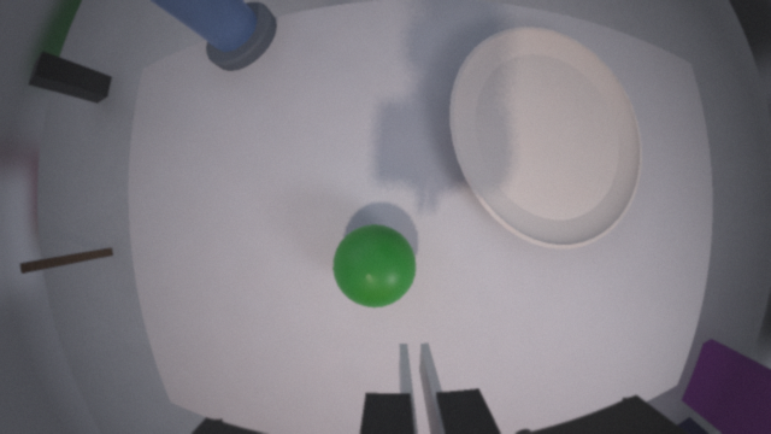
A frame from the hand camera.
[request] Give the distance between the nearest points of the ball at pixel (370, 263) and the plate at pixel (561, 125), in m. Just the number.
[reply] 0.068
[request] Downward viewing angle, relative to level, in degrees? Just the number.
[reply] 85
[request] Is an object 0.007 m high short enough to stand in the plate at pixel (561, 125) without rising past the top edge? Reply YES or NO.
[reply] YES
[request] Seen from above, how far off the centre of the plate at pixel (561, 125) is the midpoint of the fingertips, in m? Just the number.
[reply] 0.199
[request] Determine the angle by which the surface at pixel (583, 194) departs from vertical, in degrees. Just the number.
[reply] 90
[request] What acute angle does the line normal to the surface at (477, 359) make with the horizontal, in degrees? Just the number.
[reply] 90
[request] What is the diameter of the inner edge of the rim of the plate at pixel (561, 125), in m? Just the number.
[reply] 0.216
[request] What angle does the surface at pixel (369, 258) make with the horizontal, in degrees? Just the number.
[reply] 22
